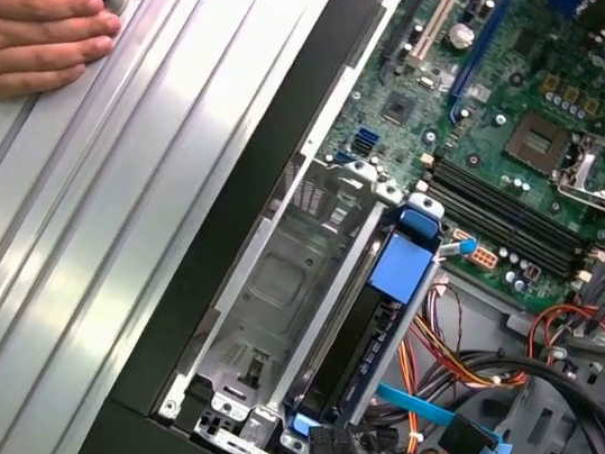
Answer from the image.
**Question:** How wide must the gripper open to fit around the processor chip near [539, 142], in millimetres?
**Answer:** approx. 42 mm

